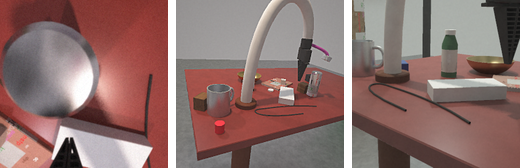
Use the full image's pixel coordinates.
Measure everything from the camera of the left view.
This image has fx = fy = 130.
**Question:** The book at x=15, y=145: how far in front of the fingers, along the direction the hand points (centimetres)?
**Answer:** approx. 6.8cm

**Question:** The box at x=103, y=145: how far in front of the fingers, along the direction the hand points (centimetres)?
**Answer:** approx. 4.7cm

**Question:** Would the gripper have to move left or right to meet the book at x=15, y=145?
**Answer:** left

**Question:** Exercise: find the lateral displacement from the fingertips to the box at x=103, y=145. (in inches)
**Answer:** right: 2.0in

